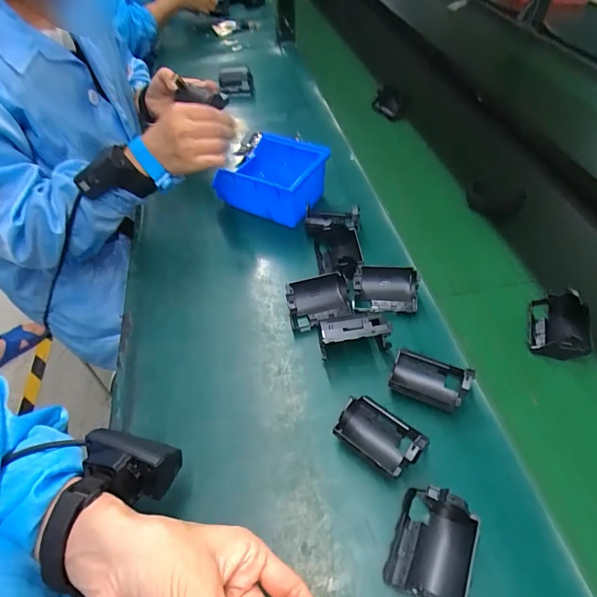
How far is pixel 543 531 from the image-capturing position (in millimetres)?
298

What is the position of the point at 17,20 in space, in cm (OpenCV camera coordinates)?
(-35.3, -34.9, 50.8)

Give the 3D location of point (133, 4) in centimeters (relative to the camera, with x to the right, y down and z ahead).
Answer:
(-41.3, -73.6, 101.6)

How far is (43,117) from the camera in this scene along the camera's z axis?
535 millimetres

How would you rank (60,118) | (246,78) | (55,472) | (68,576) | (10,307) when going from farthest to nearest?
(10,307) > (246,78) > (60,118) > (55,472) > (68,576)

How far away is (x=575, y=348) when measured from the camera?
1.339ft

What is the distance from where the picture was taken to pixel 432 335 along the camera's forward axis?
435 mm

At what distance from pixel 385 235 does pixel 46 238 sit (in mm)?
432

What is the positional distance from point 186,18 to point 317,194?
3.114 feet

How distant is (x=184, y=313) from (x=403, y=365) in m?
0.258

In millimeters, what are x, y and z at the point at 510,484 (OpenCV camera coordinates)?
(167, 146, 320)

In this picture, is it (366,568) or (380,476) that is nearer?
(366,568)

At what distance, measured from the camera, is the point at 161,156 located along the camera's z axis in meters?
0.506

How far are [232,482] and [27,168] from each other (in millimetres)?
464

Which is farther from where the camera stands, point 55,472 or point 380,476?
point 380,476

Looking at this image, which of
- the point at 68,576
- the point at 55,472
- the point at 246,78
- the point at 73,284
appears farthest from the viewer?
the point at 246,78

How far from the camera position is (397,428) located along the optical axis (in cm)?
36.9

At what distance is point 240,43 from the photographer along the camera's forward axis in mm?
1091

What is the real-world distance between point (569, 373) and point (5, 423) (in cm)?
51.5

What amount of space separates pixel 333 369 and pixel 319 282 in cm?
10.4

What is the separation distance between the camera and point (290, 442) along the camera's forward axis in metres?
0.371

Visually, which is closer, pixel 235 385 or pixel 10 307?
pixel 235 385

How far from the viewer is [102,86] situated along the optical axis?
0.633 metres
